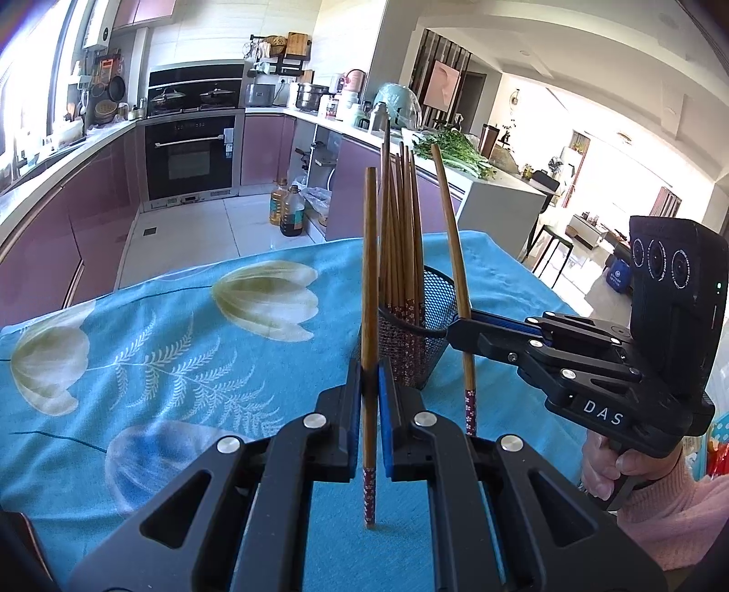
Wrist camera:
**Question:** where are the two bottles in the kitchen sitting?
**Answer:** on the tiled floor

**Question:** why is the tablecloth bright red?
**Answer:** it isn't red, the tablecloth is blue.

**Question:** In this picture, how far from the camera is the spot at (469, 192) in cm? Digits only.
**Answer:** 73.0

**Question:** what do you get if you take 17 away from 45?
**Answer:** 45 minus 17 is 28.

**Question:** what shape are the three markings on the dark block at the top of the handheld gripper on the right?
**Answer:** round

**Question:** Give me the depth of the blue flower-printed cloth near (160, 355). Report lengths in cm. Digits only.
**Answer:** 20.7

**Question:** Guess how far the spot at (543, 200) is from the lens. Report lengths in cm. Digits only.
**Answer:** 101.6

